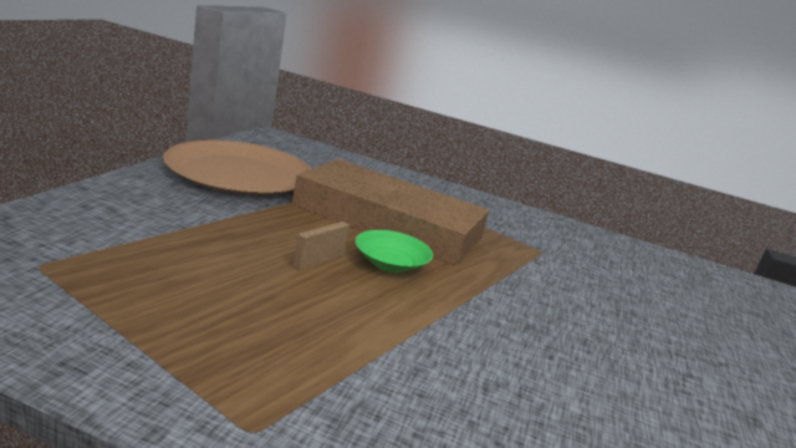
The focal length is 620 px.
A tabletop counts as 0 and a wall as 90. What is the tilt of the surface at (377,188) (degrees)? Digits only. 0
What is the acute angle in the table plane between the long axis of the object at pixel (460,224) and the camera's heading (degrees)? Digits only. 72
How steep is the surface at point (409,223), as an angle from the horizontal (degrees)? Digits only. 89
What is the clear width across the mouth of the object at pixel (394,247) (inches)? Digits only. 3.4
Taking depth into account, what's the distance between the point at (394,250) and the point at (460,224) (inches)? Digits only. 3.5
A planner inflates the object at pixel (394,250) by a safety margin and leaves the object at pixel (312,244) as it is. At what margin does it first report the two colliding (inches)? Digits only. 0.4
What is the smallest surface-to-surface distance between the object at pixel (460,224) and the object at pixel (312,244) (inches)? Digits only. 3.1
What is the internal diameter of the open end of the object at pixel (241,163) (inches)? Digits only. 7.9
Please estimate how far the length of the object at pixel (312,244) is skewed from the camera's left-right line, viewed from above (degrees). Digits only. 53
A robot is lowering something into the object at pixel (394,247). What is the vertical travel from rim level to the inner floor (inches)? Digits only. 0.7
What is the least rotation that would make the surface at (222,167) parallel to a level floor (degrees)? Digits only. 0
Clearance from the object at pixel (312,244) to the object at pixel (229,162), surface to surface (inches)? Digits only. 5.7
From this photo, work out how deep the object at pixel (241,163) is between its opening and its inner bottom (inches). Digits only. 0.6
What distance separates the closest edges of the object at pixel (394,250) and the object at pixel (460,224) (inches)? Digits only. 0.6
